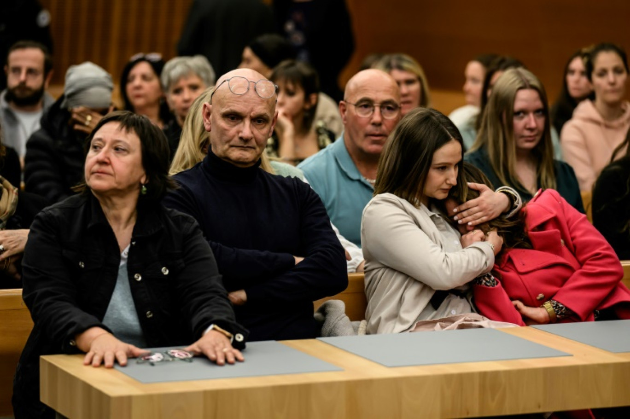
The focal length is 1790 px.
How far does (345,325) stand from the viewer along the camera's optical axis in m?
6.31

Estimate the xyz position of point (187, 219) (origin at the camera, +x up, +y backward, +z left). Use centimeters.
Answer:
(-3, -558, 40)

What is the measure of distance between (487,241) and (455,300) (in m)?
0.24

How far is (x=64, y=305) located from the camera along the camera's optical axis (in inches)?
201

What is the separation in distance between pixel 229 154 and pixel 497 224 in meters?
1.09

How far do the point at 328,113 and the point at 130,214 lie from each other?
640cm

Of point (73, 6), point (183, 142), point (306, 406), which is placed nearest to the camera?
point (306, 406)

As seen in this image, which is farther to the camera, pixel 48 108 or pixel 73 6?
pixel 73 6

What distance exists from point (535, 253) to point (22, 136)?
5.47 meters

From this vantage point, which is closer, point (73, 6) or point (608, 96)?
point (608, 96)

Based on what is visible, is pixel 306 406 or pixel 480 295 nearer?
pixel 306 406

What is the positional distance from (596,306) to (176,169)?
1.77m

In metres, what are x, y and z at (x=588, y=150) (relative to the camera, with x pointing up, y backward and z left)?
(0.36, -11.02, -1.69)

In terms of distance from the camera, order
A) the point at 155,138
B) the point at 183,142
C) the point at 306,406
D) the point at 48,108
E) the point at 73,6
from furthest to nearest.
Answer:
the point at 73,6 > the point at 48,108 > the point at 183,142 > the point at 155,138 > the point at 306,406

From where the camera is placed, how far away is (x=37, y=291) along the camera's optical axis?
5.12 meters

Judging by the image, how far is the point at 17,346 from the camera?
253 inches

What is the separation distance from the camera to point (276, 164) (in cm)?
757

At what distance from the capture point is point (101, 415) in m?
4.46

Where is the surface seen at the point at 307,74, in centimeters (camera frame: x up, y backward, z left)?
(80, -1061, 4)

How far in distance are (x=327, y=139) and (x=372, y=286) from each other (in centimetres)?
427

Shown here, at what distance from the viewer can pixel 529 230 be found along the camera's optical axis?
6689 millimetres

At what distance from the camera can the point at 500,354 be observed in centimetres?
528

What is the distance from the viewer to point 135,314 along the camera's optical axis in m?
5.41
